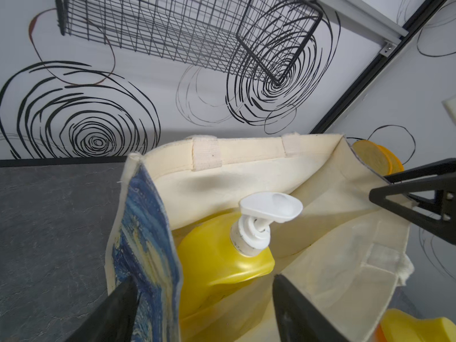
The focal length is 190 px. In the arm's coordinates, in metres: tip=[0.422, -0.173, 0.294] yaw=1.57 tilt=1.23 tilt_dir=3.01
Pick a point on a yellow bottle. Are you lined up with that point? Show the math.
Yellow bottle: at (224, 252)
Spot straight below the gripper: (139, 334)
Gap right in the image: about 0.048 m
Gap up in the image: about 0.047 m
Image right, in the arm's axes = (cos(yaw), sin(yaw)) = (cos(1.57), sin(1.57)) = (0.001, 1.000)
Image up, in the arm's axes = (-sin(yaw), cos(yaw)) = (-1.000, 0.001)
Move = gap right * image right + gap up * image up = 0.048 * (0.001, 1.000) + 0.047 * (-1.000, 0.001) = (-0.047, 0.048) m
New position = tip + move = (0.422, -0.173) + (-0.047, 0.048) = (0.375, -0.125) m
Length of the move = sqrt((-0.047)^2 + 0.048^2) = 0.067 m
Lined up (within 0.02 m)? 0.067 >= 0.02, so no
